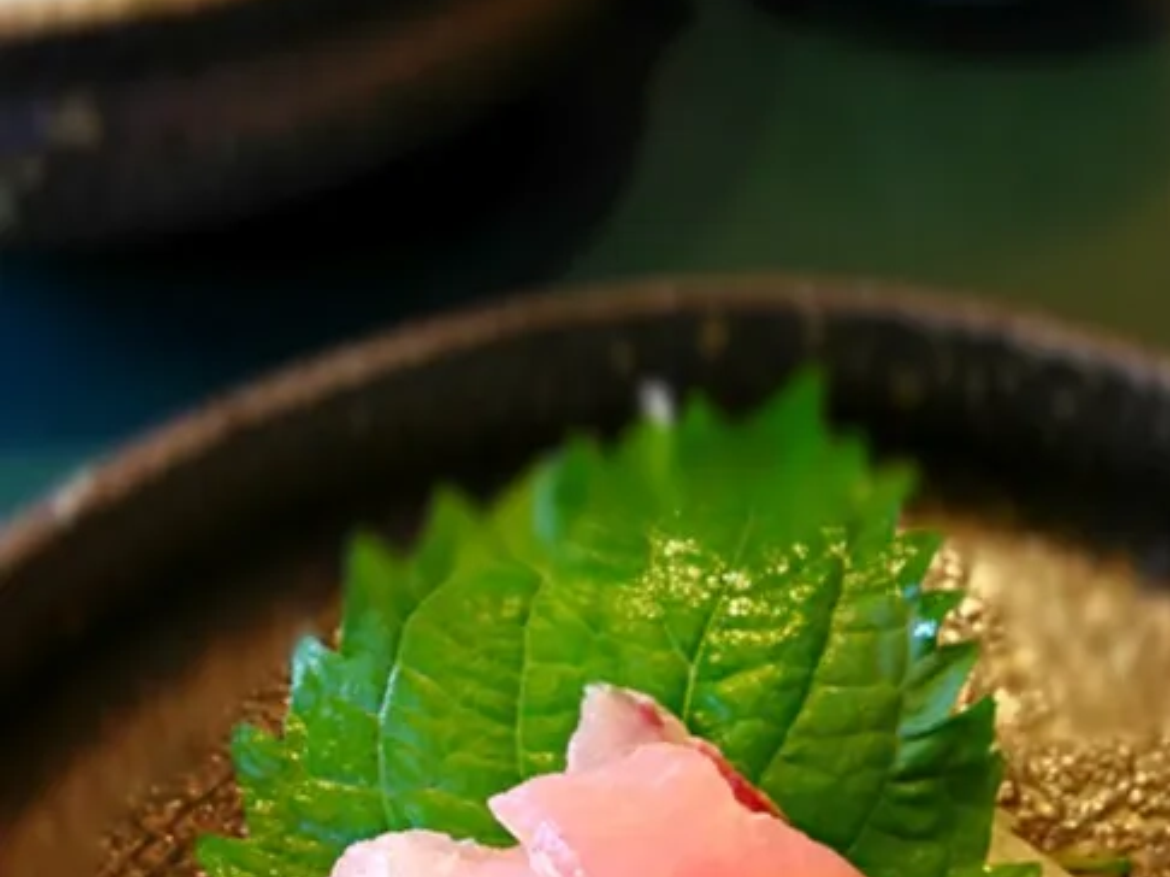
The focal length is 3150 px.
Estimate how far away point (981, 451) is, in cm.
29.7
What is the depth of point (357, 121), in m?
0.320
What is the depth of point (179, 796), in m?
0.269
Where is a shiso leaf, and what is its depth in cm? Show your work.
Pixel: (663, 617)
Edge pixels: (201, 842), (952, 603)
Size in pixels = sqrt((952 - 201)**2 + (842 - 603)**2) = 788 px
Actual size ~ 6.4 cm
Distance from the camera = focal length * actual size / size in pixels = 3150 * 6.4 / 788 = 25.6 cm
